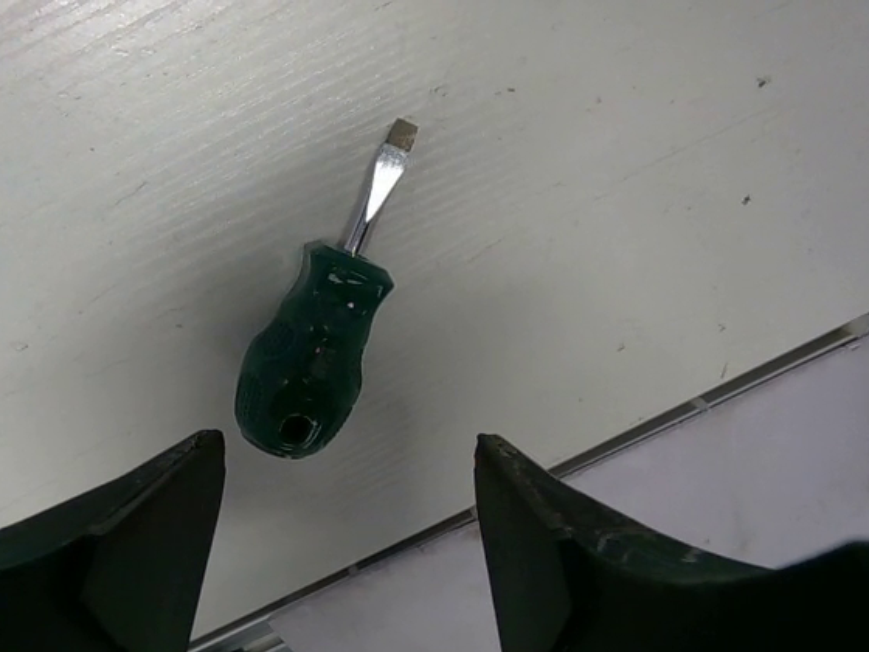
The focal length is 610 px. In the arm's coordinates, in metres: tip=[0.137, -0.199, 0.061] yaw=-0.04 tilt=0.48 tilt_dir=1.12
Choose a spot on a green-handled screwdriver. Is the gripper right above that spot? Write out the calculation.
Green-handled screwdriver: at (315, 354)
Where the gripper would land: (334, 408)
Offset right in the picture ~ -0.005 m
Offset up in the picture ~ 0.015 m
Picture right, in the arm's axes = (cos(yaw), sin(yaw)) = (cos(-0.04), sin(-0.04)) = (0.999, -0.040)
Picture up, in the arm's axes = (-sin(yaw), cos(yaw)) = (0.040, 0.999)
Move = offset right * picture right + offset up * picture up = -0.005 * (0.999, -0.040) + 0.015 * (0.040, 0.999) = (-0.004, 0.015) m
Goal = tip + move = (0.137, -0.199) + (-0.004, 0.015) = (0.133, -0.184) m
Distance to move = sqrt((-0.004)**2 + 0.015**2) = 0.016 m
Lined up (within 0.02 m)? 0.016 < 0.02, so yes
